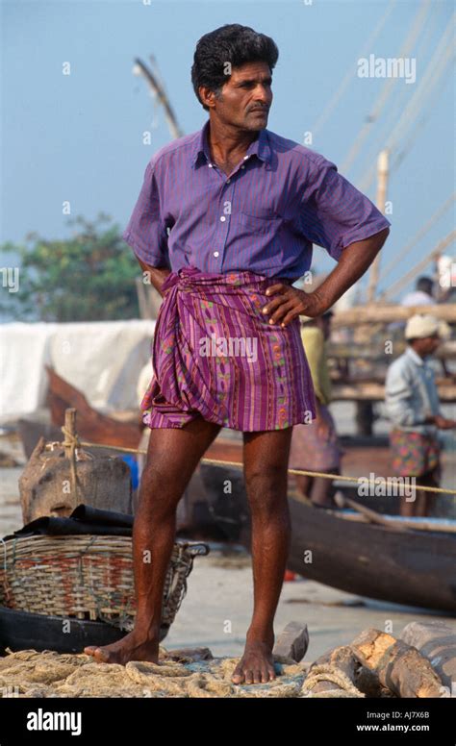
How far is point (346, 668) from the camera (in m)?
3.721
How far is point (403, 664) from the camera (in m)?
3.811
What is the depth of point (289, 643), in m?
4.383
